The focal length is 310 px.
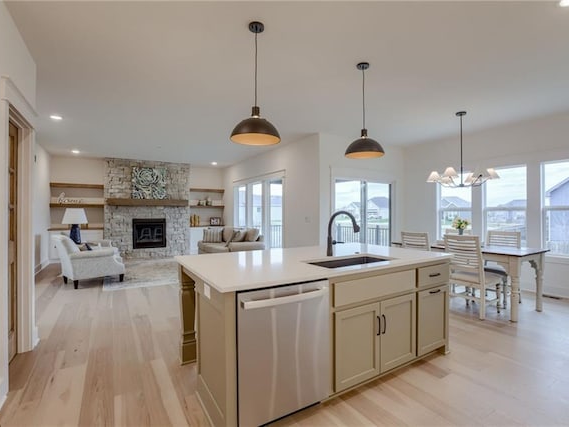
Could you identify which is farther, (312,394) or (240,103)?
(240,103)

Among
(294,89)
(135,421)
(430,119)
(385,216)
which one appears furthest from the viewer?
(385,216)

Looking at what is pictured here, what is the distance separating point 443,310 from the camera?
103 inches

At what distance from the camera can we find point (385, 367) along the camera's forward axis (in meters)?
2.22

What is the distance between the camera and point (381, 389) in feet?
7.02

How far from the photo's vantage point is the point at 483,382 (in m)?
2.18

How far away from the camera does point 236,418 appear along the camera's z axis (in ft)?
5.42

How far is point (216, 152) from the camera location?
7.26 meters

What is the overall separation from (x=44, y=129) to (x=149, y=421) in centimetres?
546

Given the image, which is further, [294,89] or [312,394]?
[294,89]

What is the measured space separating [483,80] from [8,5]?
4.13 meters

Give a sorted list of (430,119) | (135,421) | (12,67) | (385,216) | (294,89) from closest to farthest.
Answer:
(135,421) → (12,67) → (294,89) → (430,119) → (385,216)

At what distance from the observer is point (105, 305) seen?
4146 millimetres

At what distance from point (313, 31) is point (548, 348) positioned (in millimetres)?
3421

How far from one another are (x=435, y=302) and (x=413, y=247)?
74.1 inches

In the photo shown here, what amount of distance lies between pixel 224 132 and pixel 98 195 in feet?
16.7

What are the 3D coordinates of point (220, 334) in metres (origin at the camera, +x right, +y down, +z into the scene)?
(-0.35, 0.66, 1.69)

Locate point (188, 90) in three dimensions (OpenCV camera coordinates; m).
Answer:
(-1.10, -1.42, 3.60)

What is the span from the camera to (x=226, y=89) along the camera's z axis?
3540 millimetres

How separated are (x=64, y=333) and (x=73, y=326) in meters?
0.19

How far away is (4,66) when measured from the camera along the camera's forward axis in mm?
2202

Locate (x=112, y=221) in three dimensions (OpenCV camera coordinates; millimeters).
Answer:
(-4445, 207, 8184)

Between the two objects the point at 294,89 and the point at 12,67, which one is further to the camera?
the point at 294,89
